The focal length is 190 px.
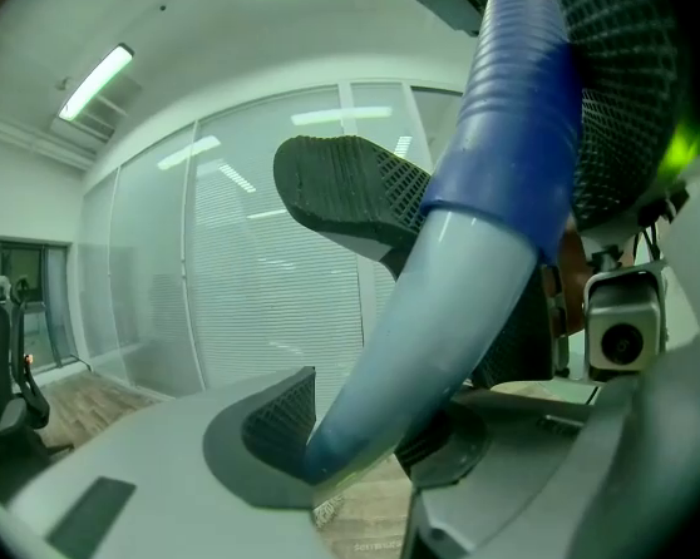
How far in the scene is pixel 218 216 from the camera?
107.8 centimetres

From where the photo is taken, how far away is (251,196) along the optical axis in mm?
1074

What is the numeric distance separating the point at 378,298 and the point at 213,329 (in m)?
1.126

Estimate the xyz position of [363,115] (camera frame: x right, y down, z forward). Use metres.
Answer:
(0.098, -1.109, 1.036)

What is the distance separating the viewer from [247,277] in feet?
3.598

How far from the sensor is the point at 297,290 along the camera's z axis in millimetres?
1100

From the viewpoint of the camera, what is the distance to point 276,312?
3.628ft

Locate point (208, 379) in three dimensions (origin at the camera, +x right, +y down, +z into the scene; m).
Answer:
(-1.060, 0.766, 1.132)

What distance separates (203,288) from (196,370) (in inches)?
26.16

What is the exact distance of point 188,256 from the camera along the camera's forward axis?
1.088 metres

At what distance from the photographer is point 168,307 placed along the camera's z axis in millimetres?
1103

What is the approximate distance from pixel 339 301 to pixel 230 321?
74.5cm

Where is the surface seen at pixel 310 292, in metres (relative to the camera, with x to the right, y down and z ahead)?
(-0.234, 0.079, 1.101)

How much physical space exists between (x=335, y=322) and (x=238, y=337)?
2.167 ft

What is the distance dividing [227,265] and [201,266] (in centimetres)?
22.7

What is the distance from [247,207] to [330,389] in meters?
1.298

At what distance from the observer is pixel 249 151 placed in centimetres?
105.9

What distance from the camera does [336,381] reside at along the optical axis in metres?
1.126
